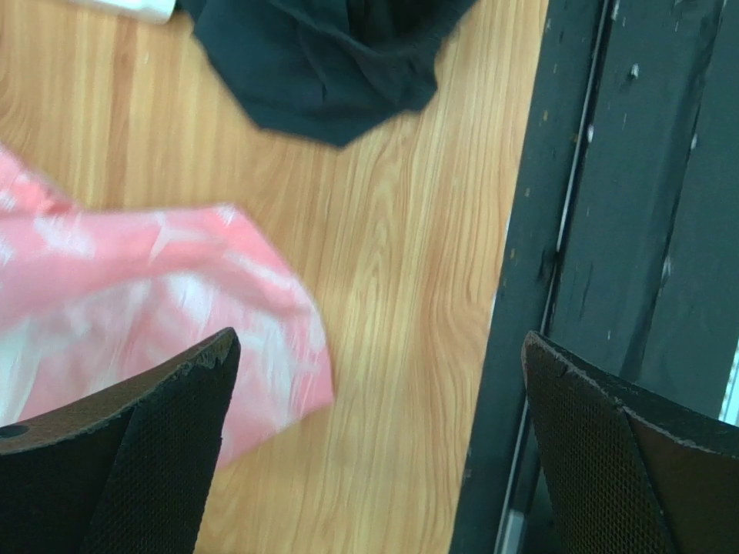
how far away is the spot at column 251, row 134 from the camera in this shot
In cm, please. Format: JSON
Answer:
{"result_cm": 33.0}
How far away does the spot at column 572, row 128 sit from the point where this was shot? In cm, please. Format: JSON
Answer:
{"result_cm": 31.4}
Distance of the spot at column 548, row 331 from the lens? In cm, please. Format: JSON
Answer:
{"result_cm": 32.7}
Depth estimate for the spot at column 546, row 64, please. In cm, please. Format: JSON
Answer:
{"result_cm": 31.1}
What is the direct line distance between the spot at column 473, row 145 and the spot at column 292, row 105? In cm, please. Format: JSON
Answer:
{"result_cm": 11.7}
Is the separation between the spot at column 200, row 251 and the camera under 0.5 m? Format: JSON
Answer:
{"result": true}
